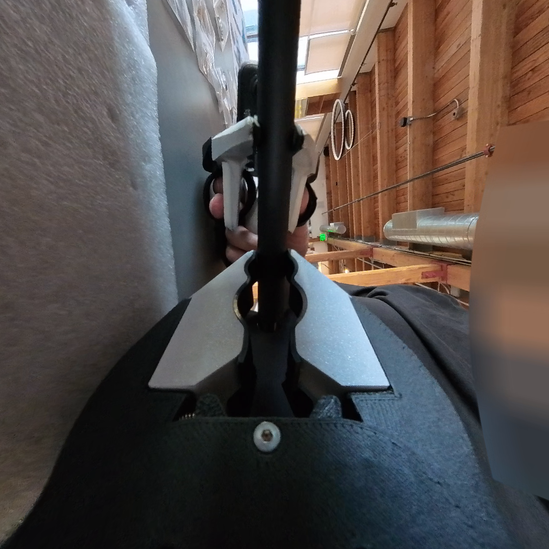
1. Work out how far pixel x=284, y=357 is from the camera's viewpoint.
0.208 meters from the camera.
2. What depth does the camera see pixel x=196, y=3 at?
It's roughly 0.225 meters from the lens.
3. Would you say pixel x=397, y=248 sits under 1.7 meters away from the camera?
no
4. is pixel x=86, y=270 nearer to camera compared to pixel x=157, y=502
no
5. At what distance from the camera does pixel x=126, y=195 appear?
It's roughly 0.094 meters from the lens.
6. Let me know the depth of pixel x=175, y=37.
I'd estimate 0.173 meters.
